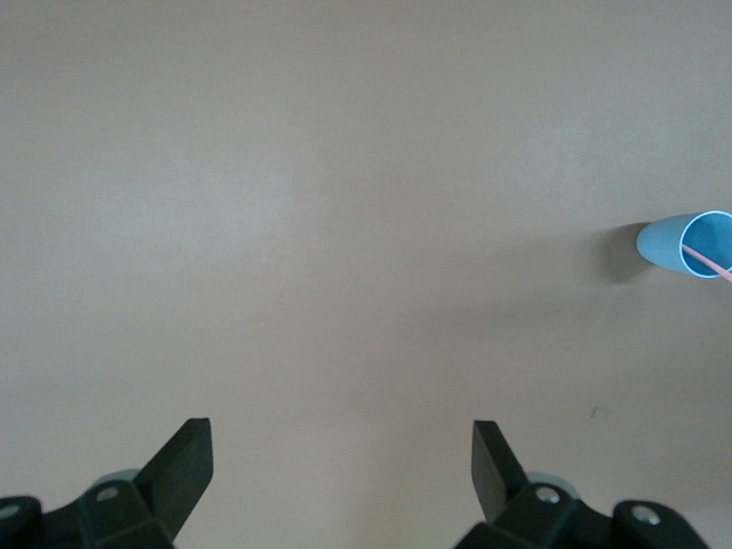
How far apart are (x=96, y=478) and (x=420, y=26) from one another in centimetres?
77.9

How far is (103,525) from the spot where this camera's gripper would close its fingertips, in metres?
0.086

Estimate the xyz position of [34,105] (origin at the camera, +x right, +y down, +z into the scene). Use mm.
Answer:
(-442, -229, 580)

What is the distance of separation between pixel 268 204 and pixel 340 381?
266 mm

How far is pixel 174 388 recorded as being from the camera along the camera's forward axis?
0.627 meters

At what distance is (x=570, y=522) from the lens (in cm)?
9.7

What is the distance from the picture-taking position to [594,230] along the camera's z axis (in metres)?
0.610

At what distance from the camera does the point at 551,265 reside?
0.615 meters

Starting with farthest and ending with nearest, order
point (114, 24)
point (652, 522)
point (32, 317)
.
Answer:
point (32, 317), point (114, 24), point (652, 522)

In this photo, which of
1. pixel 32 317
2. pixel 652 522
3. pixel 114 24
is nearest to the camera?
pixel 652 522

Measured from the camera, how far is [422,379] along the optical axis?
630 millimetres

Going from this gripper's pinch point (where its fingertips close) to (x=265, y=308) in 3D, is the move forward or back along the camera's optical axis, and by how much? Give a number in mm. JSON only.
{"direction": "forward", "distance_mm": 451}

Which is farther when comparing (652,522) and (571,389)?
(571,389)

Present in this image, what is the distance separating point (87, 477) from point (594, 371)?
2.463 ft

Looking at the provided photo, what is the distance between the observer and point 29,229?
598 mm

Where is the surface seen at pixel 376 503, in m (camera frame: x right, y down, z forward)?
(0.011, 0.331, 0.651)

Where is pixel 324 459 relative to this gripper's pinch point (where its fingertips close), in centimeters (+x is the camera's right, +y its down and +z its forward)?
(-5.6, 19.9, 47.8)

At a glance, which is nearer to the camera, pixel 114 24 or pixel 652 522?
pixel 652 522

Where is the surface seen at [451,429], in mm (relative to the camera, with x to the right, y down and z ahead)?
(118, 217, 640)

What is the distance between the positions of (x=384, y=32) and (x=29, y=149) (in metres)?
0.497

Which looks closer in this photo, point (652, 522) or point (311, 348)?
point (652, 522)

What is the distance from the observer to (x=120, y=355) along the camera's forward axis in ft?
2.035

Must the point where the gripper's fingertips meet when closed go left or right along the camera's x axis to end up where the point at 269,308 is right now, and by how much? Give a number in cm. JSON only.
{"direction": "left", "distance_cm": 12.9}

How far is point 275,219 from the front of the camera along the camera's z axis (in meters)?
0.601

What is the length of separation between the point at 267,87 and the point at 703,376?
28.98 inches

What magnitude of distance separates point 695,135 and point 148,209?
0.751 meters

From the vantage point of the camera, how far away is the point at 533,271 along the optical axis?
0.615 meters
